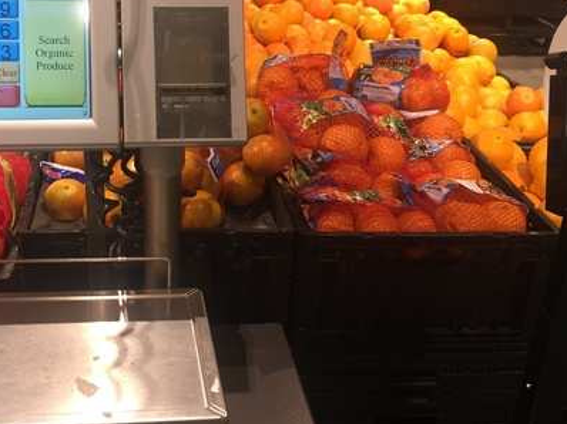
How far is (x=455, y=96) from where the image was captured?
2548mm

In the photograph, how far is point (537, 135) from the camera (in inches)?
95.7

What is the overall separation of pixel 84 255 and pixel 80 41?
578 mm

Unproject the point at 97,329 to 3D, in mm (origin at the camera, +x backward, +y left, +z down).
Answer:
(-1201, 265, 168)

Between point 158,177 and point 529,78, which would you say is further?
point 529,78

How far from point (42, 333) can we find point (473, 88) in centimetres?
178

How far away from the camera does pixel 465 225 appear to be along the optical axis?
1.77m

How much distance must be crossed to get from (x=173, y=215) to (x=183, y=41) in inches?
12.1

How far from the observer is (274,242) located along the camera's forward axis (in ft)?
5.45

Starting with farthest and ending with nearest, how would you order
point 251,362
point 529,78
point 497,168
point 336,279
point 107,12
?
point 529,78 → point 497,168 → point 336,279 → point 251,362 → point 107,12

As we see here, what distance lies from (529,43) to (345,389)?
5.49m

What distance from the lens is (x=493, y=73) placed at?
2830 millimetres

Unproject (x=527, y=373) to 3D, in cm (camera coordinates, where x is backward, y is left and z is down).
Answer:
(-183, -51, 34)

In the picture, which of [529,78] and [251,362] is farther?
[529,78]

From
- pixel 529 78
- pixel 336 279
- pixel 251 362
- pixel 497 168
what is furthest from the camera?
pixel 529 78

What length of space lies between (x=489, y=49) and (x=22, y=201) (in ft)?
6.13

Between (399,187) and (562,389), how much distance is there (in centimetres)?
52

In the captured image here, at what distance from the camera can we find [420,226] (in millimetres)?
1755

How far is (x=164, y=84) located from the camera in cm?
116

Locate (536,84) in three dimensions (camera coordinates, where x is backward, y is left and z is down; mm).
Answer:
(-5843, -1689, -857)

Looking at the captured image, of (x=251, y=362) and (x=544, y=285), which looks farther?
(x=544, y=285)

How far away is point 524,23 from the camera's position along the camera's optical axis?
22.1 feet

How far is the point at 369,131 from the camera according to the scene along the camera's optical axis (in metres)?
2.02
